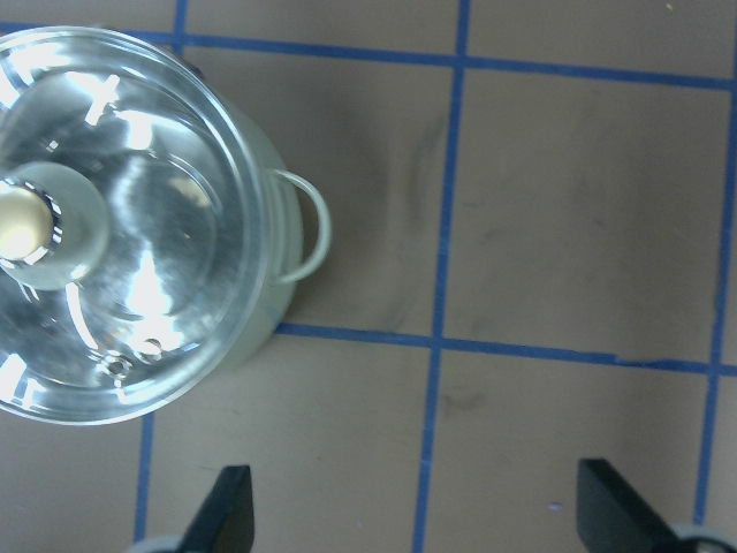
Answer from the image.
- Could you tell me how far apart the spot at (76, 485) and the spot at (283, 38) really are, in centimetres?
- 43.3 cm
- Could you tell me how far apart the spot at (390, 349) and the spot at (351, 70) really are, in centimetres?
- 24.1 cm
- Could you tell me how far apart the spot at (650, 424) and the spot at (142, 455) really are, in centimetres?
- 44.5 cm
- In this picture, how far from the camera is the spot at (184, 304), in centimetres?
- 34.7 cm
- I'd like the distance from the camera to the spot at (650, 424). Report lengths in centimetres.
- 46.0 cm
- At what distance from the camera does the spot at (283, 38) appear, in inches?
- 17.8 in
